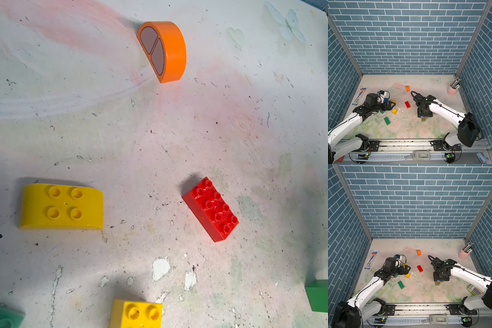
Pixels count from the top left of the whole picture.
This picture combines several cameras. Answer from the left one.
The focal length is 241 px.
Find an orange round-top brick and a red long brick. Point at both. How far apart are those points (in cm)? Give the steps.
Orange round-top brick: at (167, 50), depth ≈ 27.3 cm
Red long brick: at (210, 210), depth ≈ 26.5 cm
Difference across the image ≈ 17.7 cm
Depth difference = 27.3 - 26.5 = 0.8 cm
Distance = sqrt(difference across the image^2 + depth difference^2) = sqrt(17.7^2 + 0.8^2) = 17.7 cm
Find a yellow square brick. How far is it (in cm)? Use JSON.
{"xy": [136, 325], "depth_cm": 18.1}
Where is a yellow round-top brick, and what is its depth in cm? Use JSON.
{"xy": [61, 207], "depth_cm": 19.5}
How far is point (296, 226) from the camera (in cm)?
36.1
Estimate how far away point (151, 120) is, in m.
0.282
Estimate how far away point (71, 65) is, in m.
0.252
